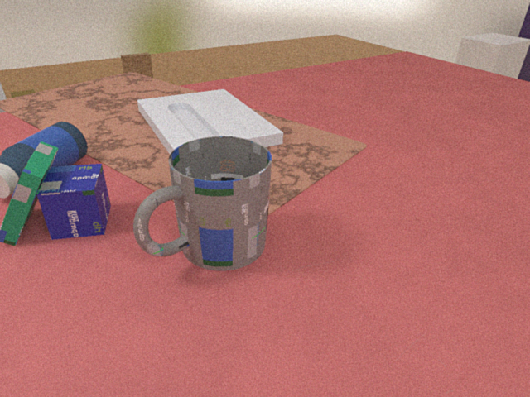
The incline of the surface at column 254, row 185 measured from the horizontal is 89 deg.
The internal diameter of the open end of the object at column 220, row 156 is 7.3 cm.
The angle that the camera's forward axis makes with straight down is 58 deg.
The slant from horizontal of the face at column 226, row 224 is 88 deg.
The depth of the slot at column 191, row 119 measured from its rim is 1.0 cm.
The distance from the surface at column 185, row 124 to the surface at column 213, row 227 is 29.6 cm.
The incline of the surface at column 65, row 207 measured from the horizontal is 90 deg.
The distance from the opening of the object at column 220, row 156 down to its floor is 7.8 cm.
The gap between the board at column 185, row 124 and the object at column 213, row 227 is 11.9 cm.
